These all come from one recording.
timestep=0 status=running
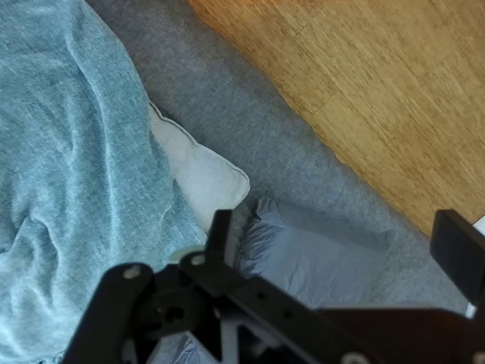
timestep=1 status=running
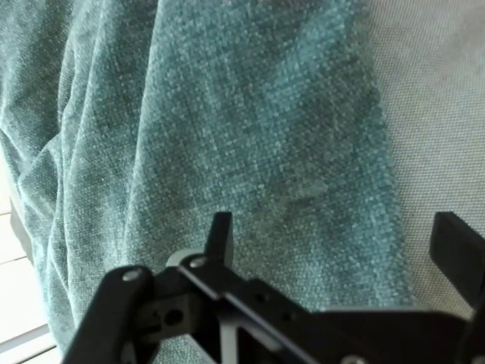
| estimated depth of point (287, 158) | 6.8 inches |
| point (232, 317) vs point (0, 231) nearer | point (232, 317) |
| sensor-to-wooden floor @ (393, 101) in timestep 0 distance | 55.8 inches |
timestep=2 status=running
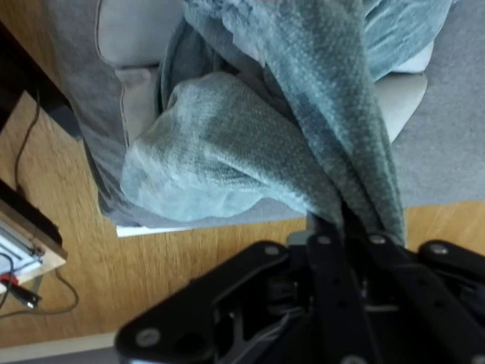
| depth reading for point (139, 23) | 25.1 inches |
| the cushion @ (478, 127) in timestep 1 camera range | 6.7 inches |
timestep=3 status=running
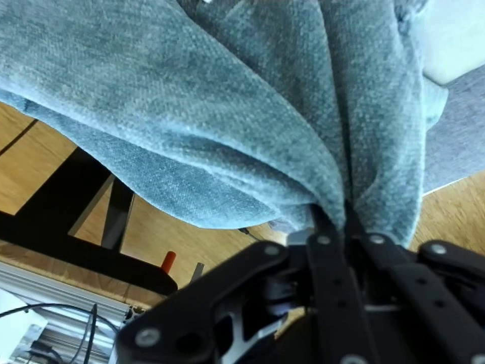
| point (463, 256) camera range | 4.4 inches |
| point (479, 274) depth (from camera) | 4.1 inches |
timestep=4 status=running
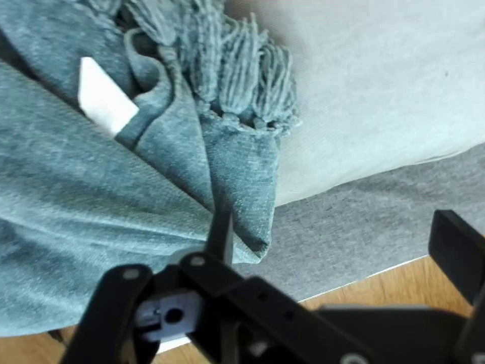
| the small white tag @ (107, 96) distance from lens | 11.4 inches |
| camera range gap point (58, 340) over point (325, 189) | 34.4 inches |
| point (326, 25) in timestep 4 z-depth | 13.2 inches |
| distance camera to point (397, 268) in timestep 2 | 4.0 inches |
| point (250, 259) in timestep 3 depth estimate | 4.5 inches |
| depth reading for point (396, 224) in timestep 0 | 43.9 inches |
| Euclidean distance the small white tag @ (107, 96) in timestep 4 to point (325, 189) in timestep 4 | 10.6 inches |
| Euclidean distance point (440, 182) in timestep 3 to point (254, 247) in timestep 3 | 26.0 inches |
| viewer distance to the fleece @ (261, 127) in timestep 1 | 6.8 inches |
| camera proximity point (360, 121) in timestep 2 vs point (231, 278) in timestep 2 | point (231, 278) in timestep 2 |
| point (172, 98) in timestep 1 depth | 7.3 inches |
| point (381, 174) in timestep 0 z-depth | 61.0 inches |
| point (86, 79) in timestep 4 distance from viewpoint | 11.2 inches |
